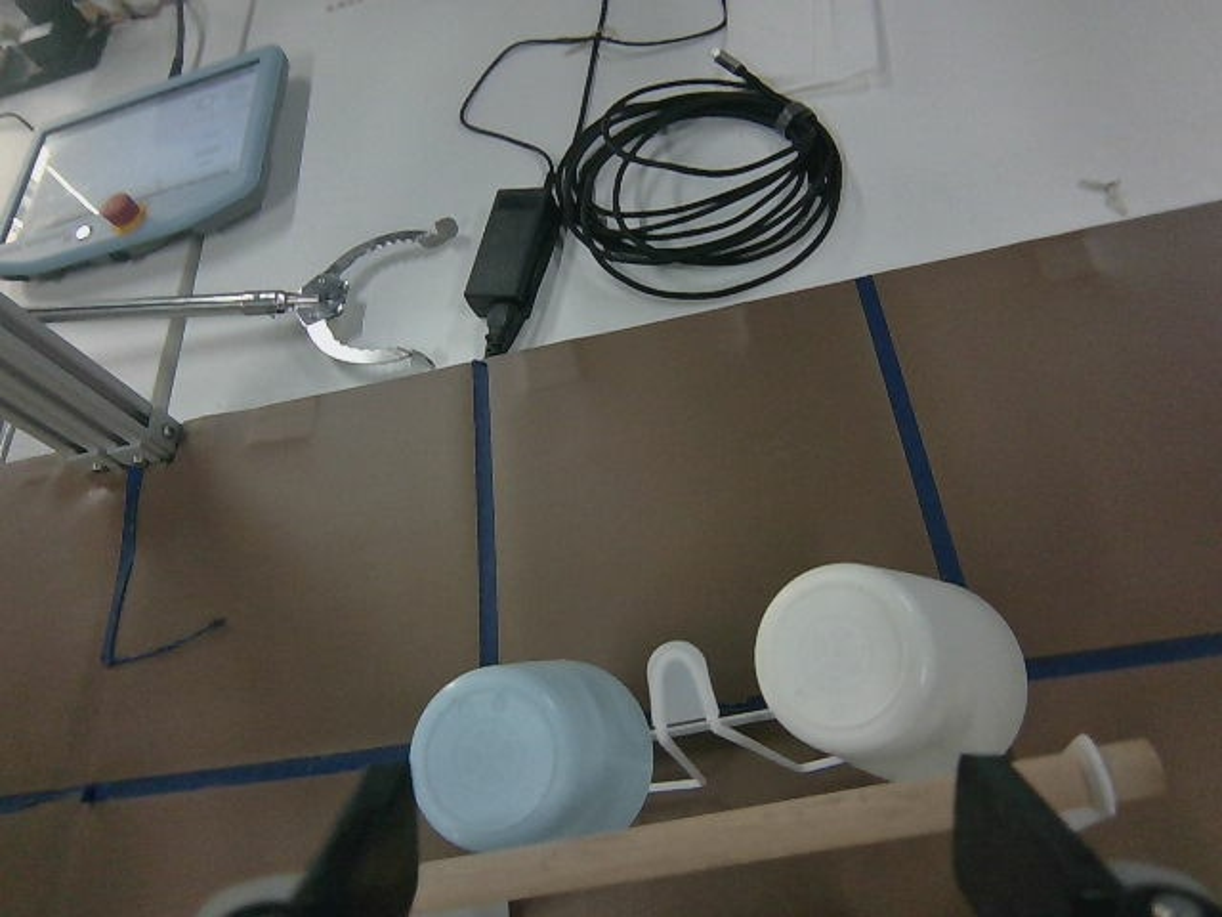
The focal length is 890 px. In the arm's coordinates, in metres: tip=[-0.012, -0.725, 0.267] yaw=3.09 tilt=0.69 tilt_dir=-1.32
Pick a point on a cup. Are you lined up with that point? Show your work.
Cup: at (892, 669)
Going straight down, the gripper lands at: (745, 844)
Gap right in the image ~ 0.047 m
Gap up in the image ~ 0.047 m
Image right, in the arm's axes = (cos(yaw), sin(yaw)) = (cos(3.09), sin(3.09)) = (-0.999, 0.052)
Image up, in the arm's axes = (-sin(yaw), cos(yaw)) = (-0.052, -0.999)
Move = gap right * image right + gap up * image up = 0.047 * (-0.999, 0.052) + 0.047 * (-0.052, -0.999) = (-0.049, -0.045) m
Goal = tip + move = (-0.012, -0.725) + (-0.049, -0.045) = (-0.061, -0.770) m
Length of the move = sqrt((-0.049)**2 + (-0.045)**2) = 0.067 m
Lined up (within 0.02 m)? 0.067 >= 0.02, so no
